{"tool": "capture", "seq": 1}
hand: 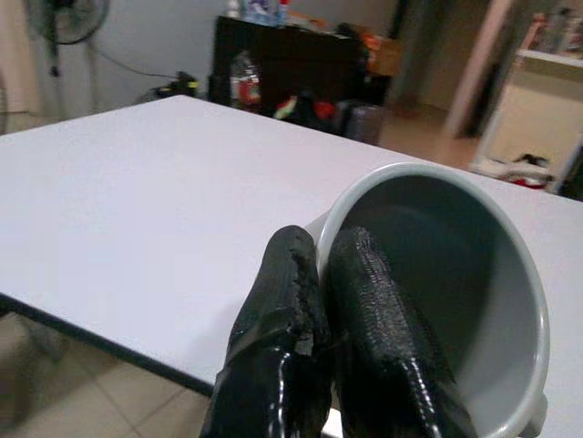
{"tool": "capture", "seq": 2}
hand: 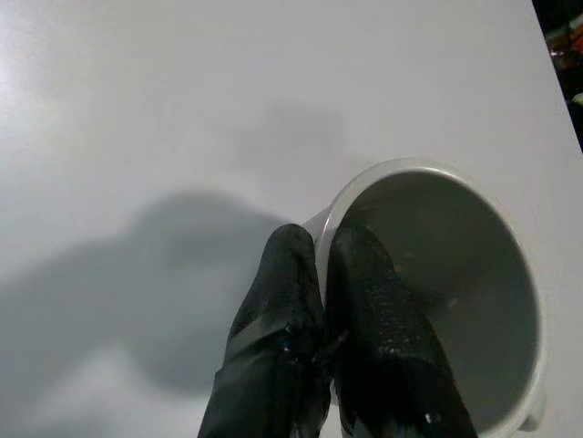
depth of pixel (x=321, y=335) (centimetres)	6
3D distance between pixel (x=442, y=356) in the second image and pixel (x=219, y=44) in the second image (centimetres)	18
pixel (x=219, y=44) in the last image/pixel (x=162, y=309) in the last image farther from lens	pixel (x=219, y=44) in the last image
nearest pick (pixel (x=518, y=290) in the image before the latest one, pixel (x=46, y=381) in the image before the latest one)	pixel (x=518, y=290) in the image before the latest one
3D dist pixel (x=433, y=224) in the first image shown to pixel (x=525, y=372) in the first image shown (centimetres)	5
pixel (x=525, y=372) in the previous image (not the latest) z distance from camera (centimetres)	9
